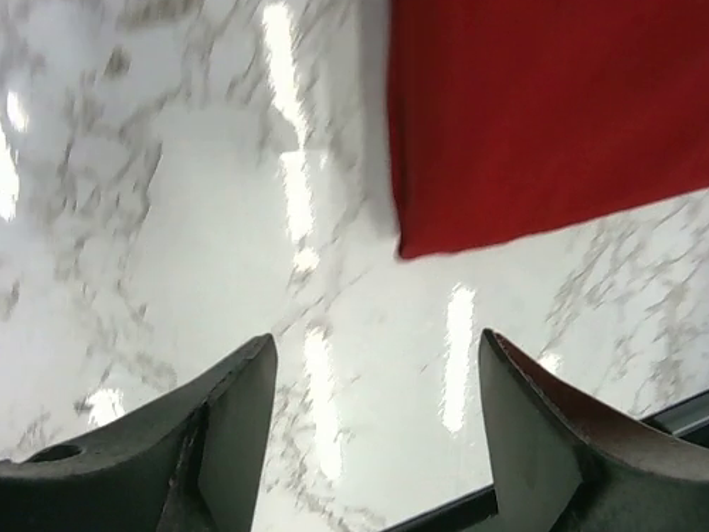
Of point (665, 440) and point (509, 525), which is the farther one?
point (509, 525)

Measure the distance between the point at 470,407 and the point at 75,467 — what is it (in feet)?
0.883

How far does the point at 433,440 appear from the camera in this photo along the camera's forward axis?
31.2 cm

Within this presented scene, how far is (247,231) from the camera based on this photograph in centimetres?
20.5

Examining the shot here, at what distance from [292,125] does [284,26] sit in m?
0.032

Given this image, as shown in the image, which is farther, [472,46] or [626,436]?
[472,46]

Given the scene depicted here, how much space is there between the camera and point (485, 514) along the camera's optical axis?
37.9 centimetres

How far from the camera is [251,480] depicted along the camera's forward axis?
123 millimetres

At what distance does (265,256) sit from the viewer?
0.212 meters

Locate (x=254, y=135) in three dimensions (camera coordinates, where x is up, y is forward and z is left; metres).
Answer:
(0.044, 0.188, 0.033)

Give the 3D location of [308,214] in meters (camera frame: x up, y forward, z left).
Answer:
(0.019, 0.210, 0.017)

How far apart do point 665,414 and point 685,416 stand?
0.081ft

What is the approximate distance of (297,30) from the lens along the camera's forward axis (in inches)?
6.95

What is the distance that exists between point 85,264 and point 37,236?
0.017m

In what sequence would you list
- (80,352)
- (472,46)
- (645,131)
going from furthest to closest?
1. (645,131)
2. (80,352)
3. (472,46)

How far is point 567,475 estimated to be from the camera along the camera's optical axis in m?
0.076

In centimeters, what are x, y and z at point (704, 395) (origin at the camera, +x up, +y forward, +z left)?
(-10.2, 42.0, -27.6)

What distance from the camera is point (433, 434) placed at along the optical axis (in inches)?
12.18

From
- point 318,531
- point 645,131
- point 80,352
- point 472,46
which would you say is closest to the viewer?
point 472,46

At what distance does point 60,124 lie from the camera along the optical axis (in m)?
0.165

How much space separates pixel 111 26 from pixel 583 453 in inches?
6.27

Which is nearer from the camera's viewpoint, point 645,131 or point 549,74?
point 549,74

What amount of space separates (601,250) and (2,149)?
0.263 m
